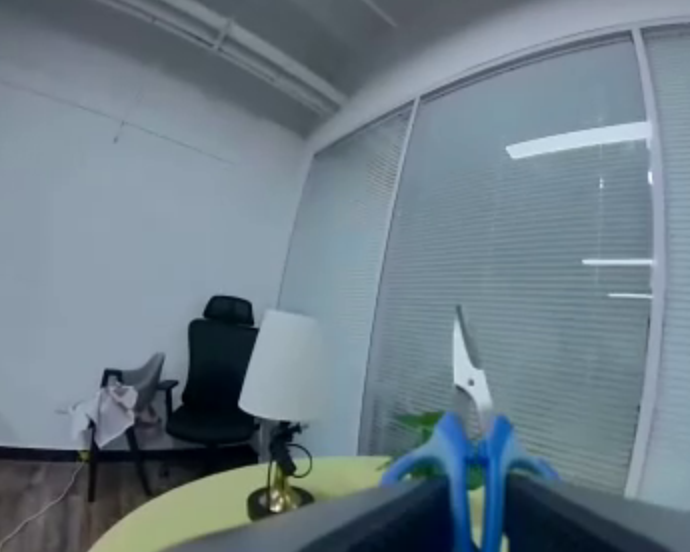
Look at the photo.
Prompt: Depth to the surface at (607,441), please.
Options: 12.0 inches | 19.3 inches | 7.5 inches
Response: 19.3 inches

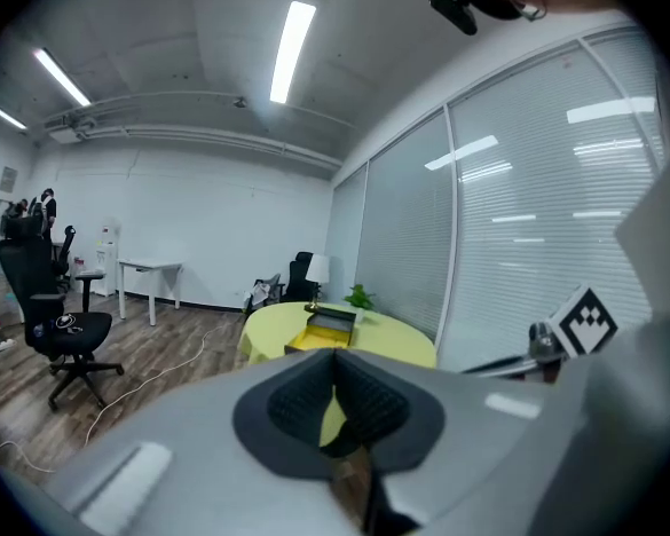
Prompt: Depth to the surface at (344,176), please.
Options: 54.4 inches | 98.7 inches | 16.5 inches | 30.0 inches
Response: 98.7 inches

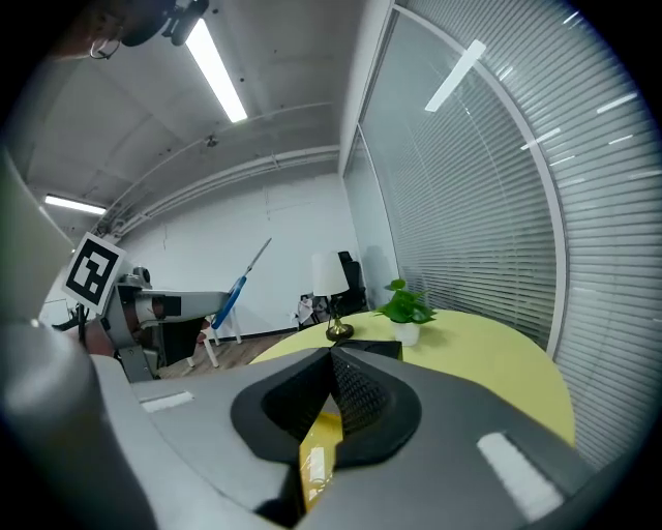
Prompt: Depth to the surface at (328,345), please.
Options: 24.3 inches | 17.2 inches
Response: 24.3 inches

